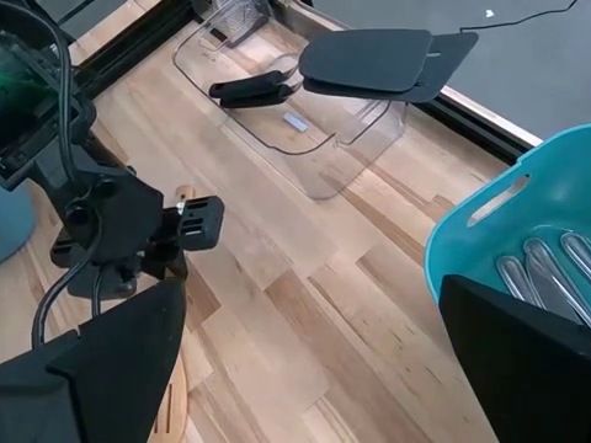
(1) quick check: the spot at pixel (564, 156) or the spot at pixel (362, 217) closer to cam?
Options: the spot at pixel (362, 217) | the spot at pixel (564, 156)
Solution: the spot at pixel (564, 156)
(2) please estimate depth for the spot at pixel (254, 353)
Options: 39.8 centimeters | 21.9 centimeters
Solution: 39.8 centimeters
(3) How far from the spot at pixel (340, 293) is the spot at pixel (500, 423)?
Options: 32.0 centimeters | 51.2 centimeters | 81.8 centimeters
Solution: 32.0 centimeters
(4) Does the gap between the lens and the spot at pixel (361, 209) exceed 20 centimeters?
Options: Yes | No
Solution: Yes
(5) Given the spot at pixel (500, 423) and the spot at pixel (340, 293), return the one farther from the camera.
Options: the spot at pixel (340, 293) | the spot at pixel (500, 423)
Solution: the spot at pixel (340, 293)
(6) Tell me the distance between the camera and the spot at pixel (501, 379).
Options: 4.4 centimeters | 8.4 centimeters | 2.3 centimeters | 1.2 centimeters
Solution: 8.4 centimeters
